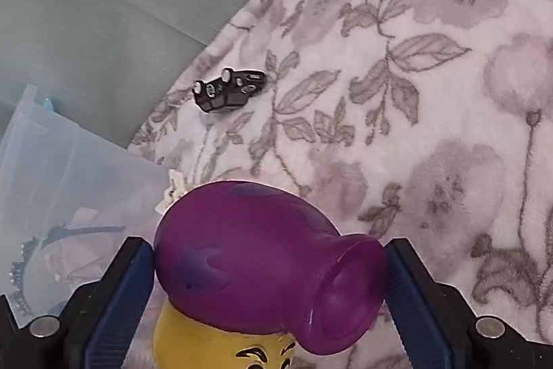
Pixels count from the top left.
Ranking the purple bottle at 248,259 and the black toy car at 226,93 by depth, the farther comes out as the black toy car.
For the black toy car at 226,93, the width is 35 millimeters.
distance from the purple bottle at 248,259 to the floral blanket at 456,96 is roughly 143 millimeters
